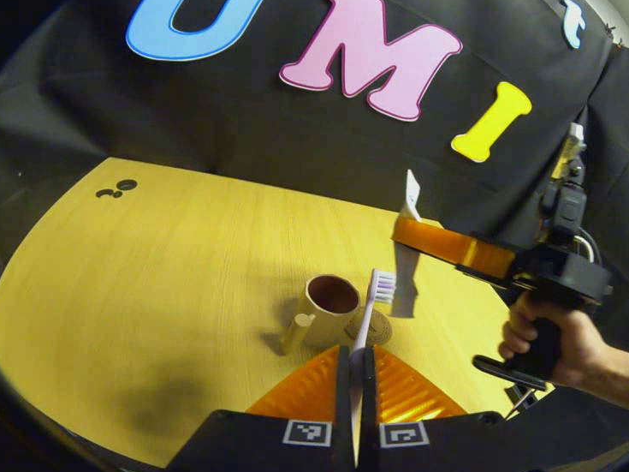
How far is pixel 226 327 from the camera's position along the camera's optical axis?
0.365 m

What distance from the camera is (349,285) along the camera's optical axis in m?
0.375

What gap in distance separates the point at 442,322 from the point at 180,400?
0.486m

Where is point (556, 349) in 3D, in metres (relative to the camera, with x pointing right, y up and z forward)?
(0.192, -0.111, 0.140)

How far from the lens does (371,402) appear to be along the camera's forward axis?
8.3 centimetres

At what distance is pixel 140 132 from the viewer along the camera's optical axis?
55.2 centimetres

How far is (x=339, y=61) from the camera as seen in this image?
47.4 centimetres

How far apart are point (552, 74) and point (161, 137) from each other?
111.6cm

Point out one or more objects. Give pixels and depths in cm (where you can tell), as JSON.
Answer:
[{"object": "toothpaste", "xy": [405, 259]}, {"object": "cup", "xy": [326, 312], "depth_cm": 32.2}, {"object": "bench", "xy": [155, 274], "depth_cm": 39.4}, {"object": "toothbrush", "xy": [370, 312]}]

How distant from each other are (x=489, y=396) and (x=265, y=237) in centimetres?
56.2

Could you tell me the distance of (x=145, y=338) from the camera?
0.978ft

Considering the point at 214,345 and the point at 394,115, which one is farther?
the point at 394,115

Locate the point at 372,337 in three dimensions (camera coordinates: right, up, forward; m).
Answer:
(0.091, -0.192, 0.420)

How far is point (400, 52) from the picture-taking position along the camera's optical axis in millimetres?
455

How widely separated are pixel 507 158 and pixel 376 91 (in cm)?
49.9

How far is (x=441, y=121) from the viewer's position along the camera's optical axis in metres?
0.596

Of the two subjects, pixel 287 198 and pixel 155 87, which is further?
pixel 287 198

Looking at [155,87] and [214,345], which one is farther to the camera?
[155,87]
